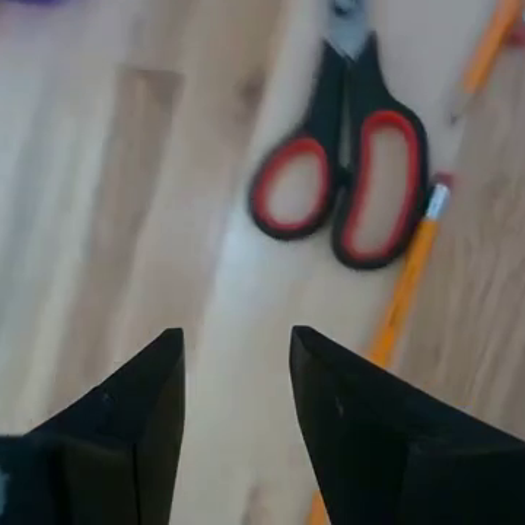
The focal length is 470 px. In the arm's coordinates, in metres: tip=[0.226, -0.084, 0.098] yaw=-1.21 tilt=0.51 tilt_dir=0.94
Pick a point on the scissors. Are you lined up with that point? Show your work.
Scissors: at (356, 110)
Where the gripper would land: (292, 327)
Offset right in the image: about 0.030 m
Offset up in the image: about 0.094 m
Image right, in the arm's axes = (cos(yaw), sin(yaw)) = (cos(-1.21), sin(-1.21)) = (0.353, -0.936)
Image up, in the arm's axes = (-sin(yaw), cos(yaw)) = (0.936, 0.353)
Move = offset right * image right + offset up * image up = 0.030 * (0.353, -0.936) + 0.094 * (0.936, 0.353) = (0.099, 0.005) m
New position = tip + move = (0.226, -0.084) + (0.099, 0.005) = (0.325, -0.079) m
Distance to move = sqrt(0.099^2 + 0.005^2) = 0.099 m
Lined up (within 0.02 m)? 0.099 >= 0.02, so no
